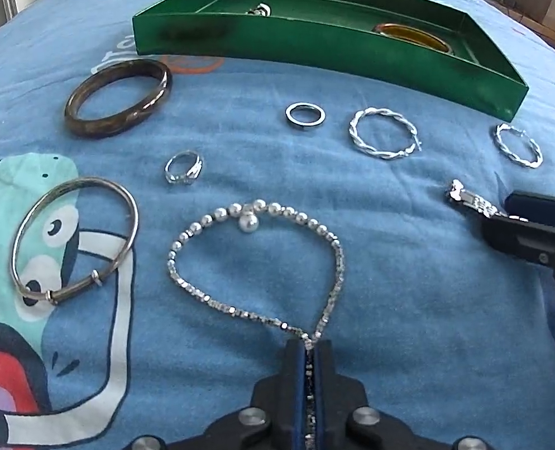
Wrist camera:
Measured from the camera, the spot at (221, 148) sits behind the spot at (501, 419) by 78 mm.
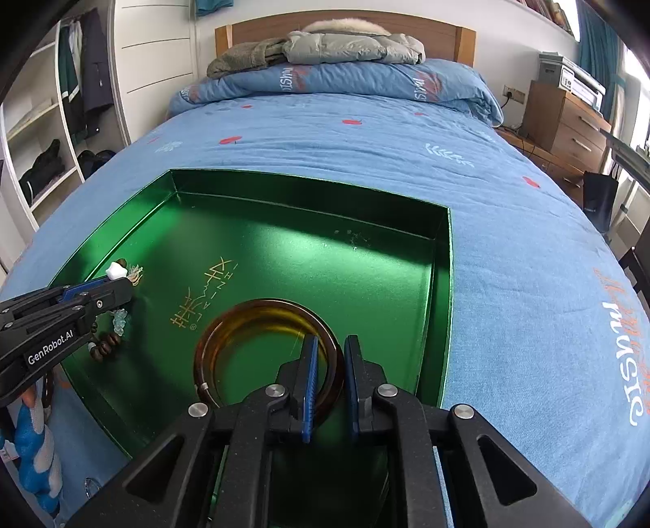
Measured from the camera, the spot at (534, 276) sits behind the spot at (147, 402) by 72 mm.
